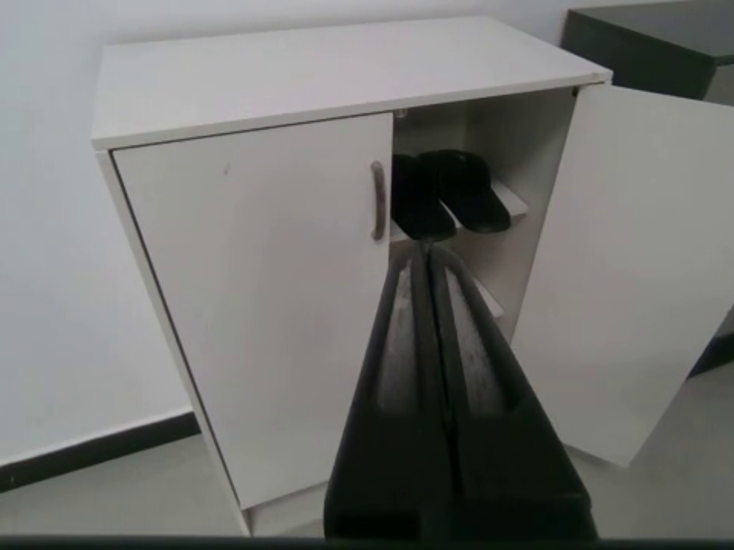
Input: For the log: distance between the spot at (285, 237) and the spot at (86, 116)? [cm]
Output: Approximately 37.0 cm.
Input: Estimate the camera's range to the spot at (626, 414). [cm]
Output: Somewhere near 87.0 cm.
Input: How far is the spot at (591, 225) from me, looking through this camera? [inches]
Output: Depth: 27.7 in.
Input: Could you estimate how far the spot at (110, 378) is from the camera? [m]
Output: Around 0.999 m.
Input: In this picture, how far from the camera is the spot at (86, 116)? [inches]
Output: About 27.7 in.
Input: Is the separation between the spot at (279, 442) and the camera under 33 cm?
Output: No.
